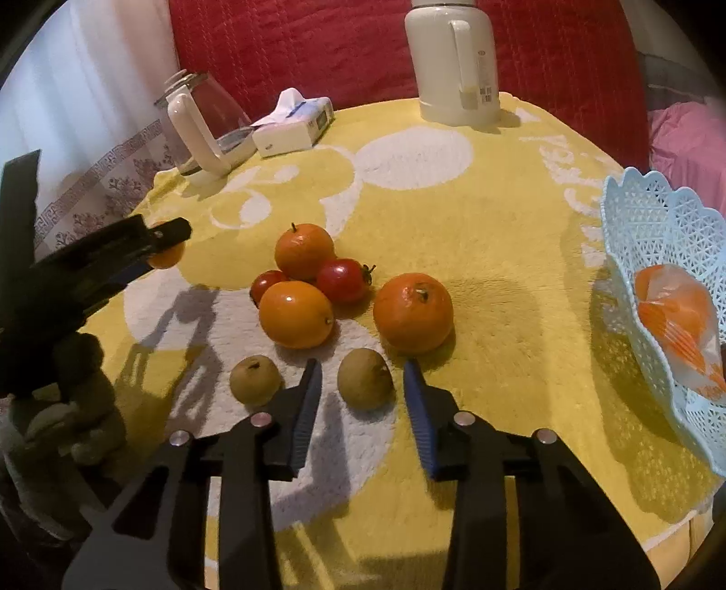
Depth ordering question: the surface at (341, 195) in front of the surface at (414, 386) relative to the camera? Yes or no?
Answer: no
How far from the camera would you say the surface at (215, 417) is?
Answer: The camera is 14.2 cm from the surface at (215, 417).
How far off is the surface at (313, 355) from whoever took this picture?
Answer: Roughly 15.7 cm.
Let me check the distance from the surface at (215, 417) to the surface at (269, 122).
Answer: ~39.2 cm
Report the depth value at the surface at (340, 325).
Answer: Its depth is about 16.5 cm.
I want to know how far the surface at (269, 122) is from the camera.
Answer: Looks like 34.2 cm.
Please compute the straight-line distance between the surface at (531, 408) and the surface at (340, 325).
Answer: Estimated: 11.5 cm.
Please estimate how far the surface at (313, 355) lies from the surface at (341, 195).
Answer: They're about 16.2 cm apart.
